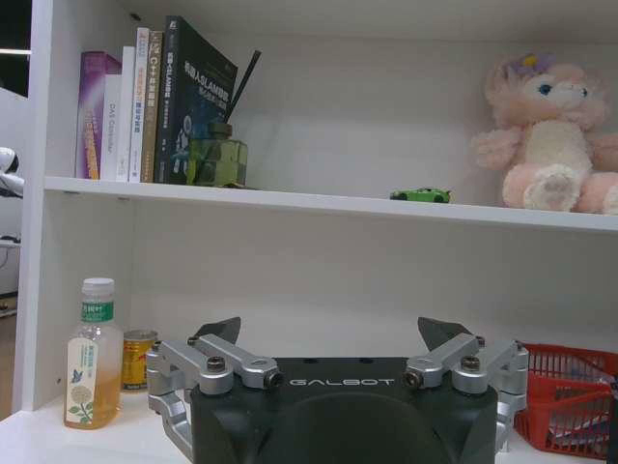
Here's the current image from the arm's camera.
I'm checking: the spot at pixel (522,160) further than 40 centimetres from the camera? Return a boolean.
true
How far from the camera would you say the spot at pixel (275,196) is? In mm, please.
505
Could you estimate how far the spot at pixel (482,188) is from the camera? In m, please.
0.707
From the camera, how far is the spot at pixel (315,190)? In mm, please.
738
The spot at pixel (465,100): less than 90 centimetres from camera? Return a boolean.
true
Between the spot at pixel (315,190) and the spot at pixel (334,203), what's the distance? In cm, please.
24.5
